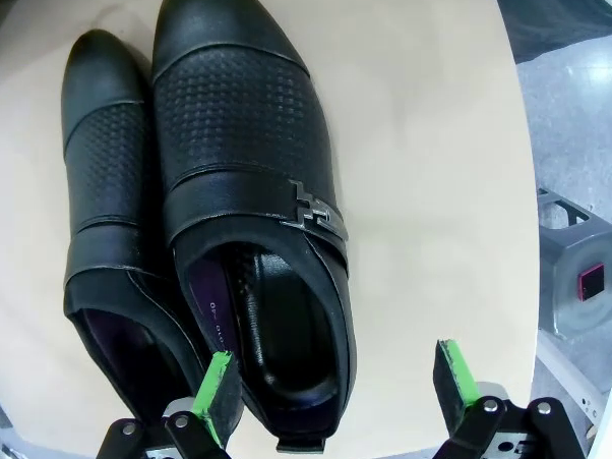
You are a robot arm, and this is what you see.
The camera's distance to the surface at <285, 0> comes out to 0.20 m.
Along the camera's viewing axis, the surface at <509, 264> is 0.23 m out.
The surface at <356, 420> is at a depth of 0.27 m.
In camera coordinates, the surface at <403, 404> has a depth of 0.26 m.
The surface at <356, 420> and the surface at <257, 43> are 0.28 m apart.
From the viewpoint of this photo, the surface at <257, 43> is 0.17 m away.
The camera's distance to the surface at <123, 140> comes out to 0.18 m.
